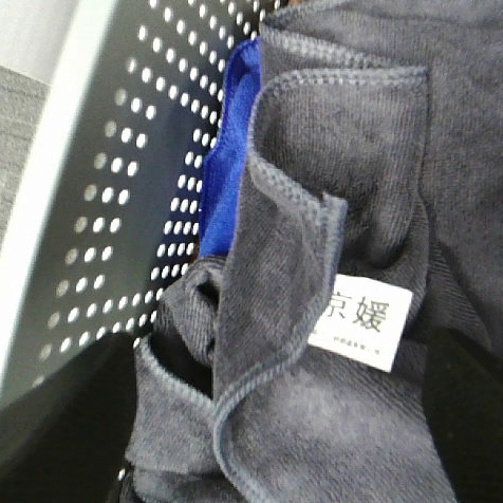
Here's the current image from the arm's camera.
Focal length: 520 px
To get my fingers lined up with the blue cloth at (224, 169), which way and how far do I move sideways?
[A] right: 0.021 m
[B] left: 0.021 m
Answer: B
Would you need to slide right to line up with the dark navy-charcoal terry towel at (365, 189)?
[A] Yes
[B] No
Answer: A
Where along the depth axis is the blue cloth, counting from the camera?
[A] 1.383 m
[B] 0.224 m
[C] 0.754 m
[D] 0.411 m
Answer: B
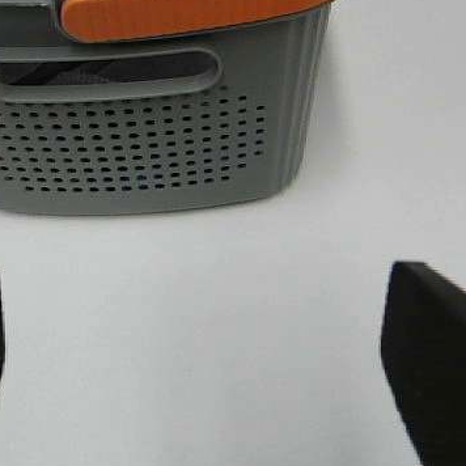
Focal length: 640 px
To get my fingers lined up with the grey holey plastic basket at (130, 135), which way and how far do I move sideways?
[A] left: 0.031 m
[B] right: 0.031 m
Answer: A
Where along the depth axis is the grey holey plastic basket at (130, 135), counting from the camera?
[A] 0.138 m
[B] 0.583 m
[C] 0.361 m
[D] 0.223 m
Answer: C
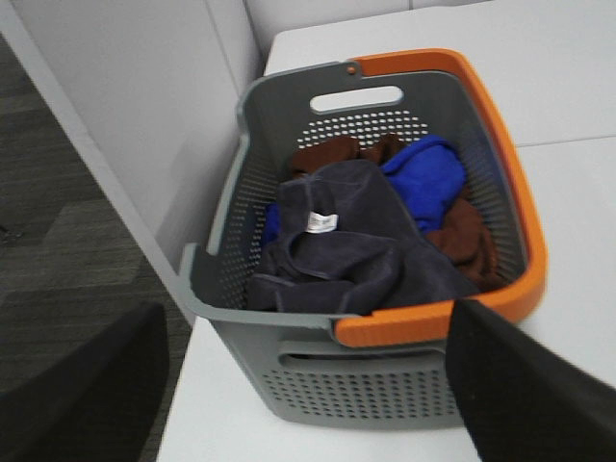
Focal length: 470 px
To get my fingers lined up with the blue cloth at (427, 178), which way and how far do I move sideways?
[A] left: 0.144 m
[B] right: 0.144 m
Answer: B
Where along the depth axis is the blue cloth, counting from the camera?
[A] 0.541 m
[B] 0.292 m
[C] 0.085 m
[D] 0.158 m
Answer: A
